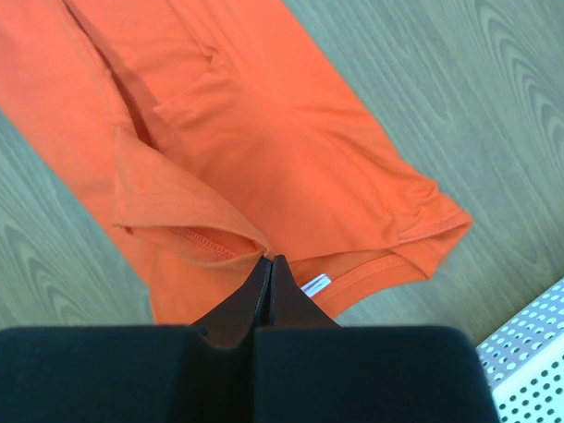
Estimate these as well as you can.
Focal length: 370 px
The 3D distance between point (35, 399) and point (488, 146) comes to 14.0 in.
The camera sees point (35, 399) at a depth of 1.2 in.
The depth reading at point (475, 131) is 12.4 in.
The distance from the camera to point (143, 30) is 12.1 in.
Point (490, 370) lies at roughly 10.6 in from the camera.
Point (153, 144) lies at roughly 12.2 in from the camera.
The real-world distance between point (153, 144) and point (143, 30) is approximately 3.8 in.
